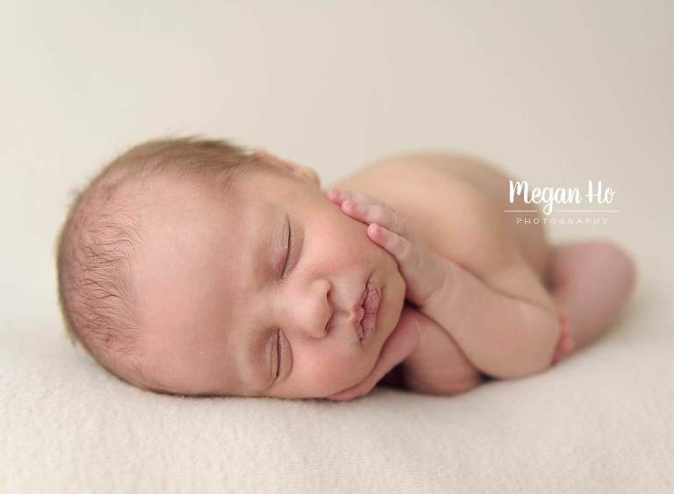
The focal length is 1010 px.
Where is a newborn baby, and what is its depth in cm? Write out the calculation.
Location: (319, 274)
Edges: (60, 261), (627, 291)
Apparent size = sqrt((627 - 60)^2 + (291 - 261)^2) = 568 px
Physical size: about 24.0 cm
Depth = focal length * physical size / apparent size = 1010 * 24.0 / 568 = 42.7 cm
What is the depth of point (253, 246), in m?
0.412
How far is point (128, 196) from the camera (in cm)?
42.2
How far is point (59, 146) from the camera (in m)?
0.621
